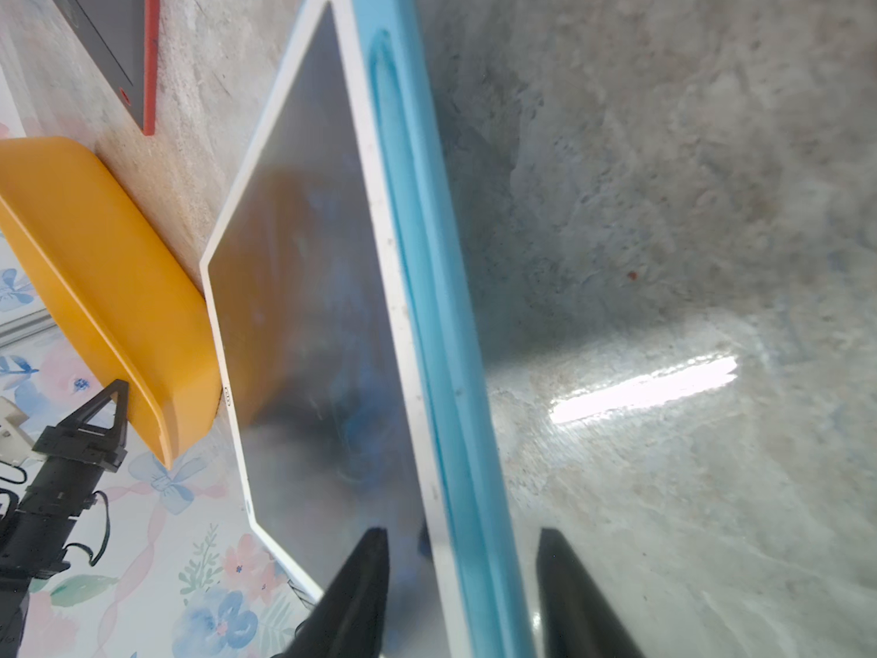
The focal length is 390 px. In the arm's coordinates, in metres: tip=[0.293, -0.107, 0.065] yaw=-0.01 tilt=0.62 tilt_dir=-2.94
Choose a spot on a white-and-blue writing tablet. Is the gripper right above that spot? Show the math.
White-and-blue writing tablet: pixel (319, 280)
Going straight down, the gripper lands at: (578, 389)
Gap right in the picture: about -0.070 m
Gap up in the picture: about 0.039 m
Picture right, in the arm's axes = (cos(yaw), sin(yaw)) = (cos(-0.01), sin(-0.01)) = (1.000, -0.010)
Picture up, in the arm's axes = (-sin(yaw), cos(yaw)) = (0.010, 1.000)
Move = gap right * picture right + gap up * picture up = -0.070 * (1.000, -0.010) + 0.039 * (0.010, 1.000) = (-0.070, 0.040) m
New position = tip + move = (0.293, -0.107) + (-0.070, 0.040) = (0.223, -0.067) m
Distance to move = sqrt((-0.070)^2 + 0.040^2) = 0.081 m
Lined up (within 0.02 m)? 0.081 >= 0.02, so no
